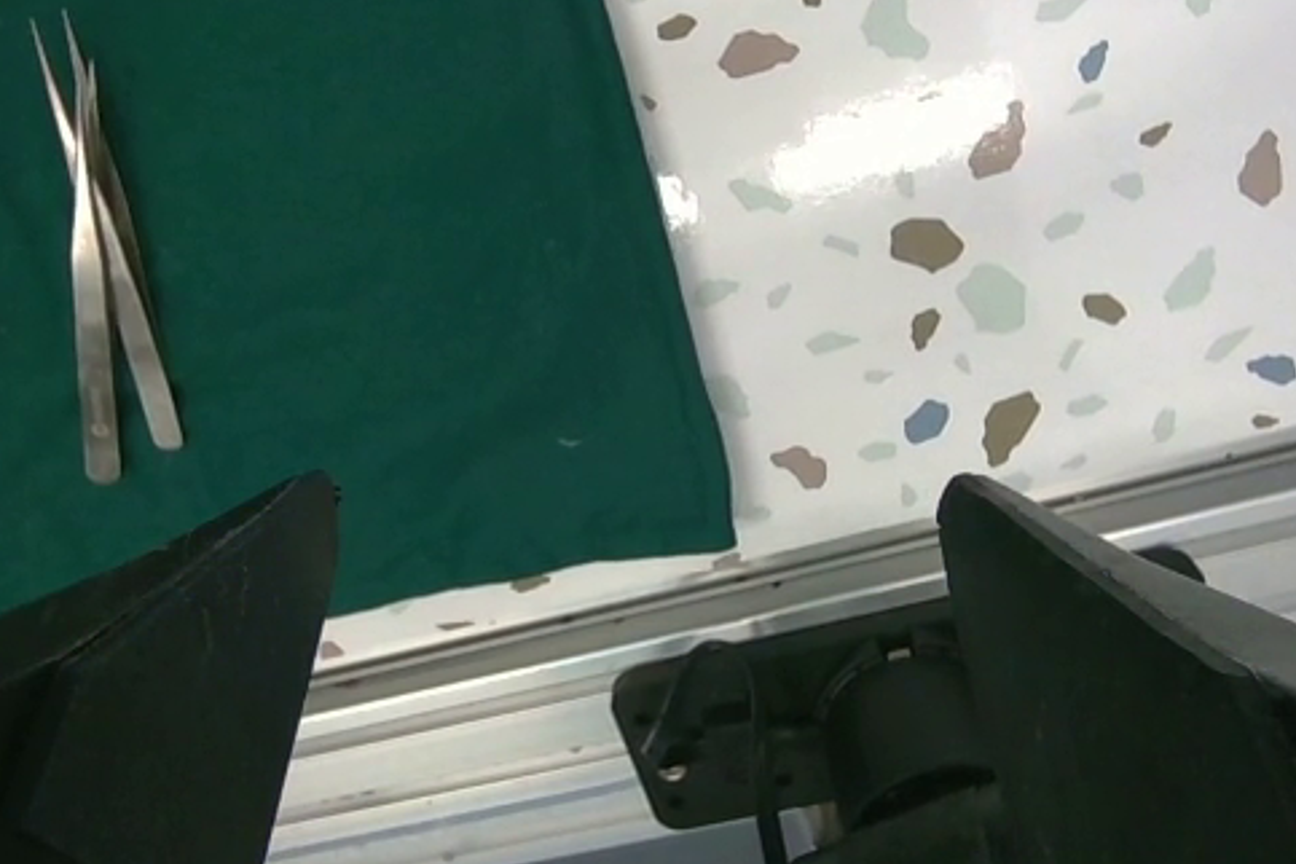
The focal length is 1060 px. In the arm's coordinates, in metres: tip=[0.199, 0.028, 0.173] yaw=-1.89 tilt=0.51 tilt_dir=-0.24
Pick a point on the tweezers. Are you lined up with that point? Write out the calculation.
Tweezers: at (108, 288)
Where the gripper would land: (666, 228)
Offset right in the image: about -0.165 m
Offset up in the image: about -0.019 m
Image right, in the arm's axes = (cos(yaw), sin(yaw)) = (cos(-1.89), sin(-1.89)) = (-0.314, -0.949)
Image up, in the arm's axes = (-sin(yaw), cos(yaw)) = (0.949, -0.314)
Move = offset right * image right + offset up * image up = -0.165 * (-0.314, -0.949) + (-0.019) * (0.949, -0.314) = (0.034, 0.163) m
Goal = tip + move = (0.199, 0.028) + (0.034, 0.163) = (0.233, 0.191) m
Distance to move = sqrt(0.034^2 + 0.163^2) = 0.167 m
Lined up (within 0.02 m)? 0.167 >= 0.02, so no
